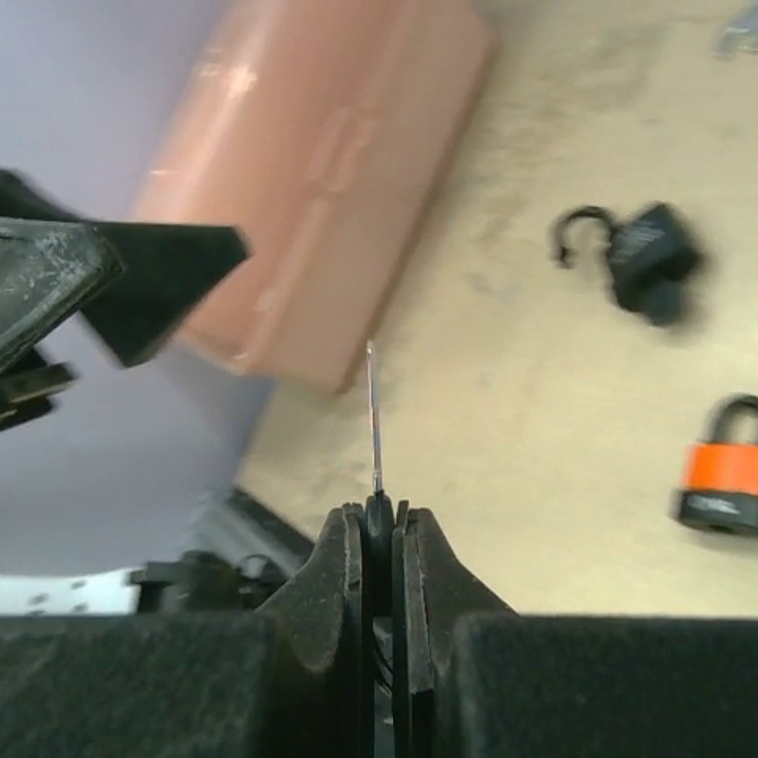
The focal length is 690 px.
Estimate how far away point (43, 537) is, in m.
0.735
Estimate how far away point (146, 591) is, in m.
0.477
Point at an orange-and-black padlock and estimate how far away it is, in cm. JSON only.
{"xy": [730, 490], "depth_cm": 33.0}
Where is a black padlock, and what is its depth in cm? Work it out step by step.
Pixel: (651, 256)
Opposite edges: (611, 279), (664, 204)
Span in the image = sqrt((664 - 611)^2 + (279 - 204)^2) = 92 px
Physical span: about 5.5 cm
Depth = focal length * physical span / span in the image = 690 * 5.5 / 92 = 41.2 cm
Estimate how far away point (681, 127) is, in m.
0.464
